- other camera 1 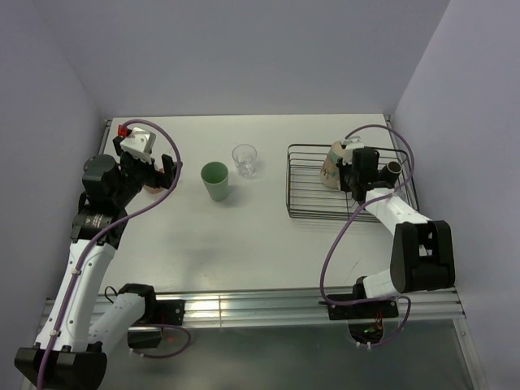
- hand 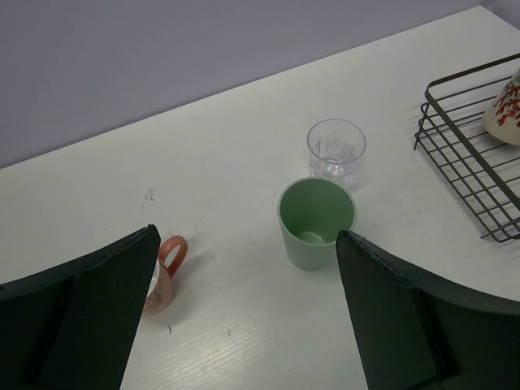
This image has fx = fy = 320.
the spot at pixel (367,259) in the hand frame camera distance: 10.9 centimeters
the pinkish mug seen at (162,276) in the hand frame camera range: 37.1 centimeters
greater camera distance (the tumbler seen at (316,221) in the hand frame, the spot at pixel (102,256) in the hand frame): The tumbler seen at (316,221) in the hand frame
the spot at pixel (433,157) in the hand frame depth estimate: 53.4 centimeters
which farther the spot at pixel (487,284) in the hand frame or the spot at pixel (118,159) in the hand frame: The spot at pixel (118,159) in the hand frame
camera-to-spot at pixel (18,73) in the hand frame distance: 46.5 centimeters
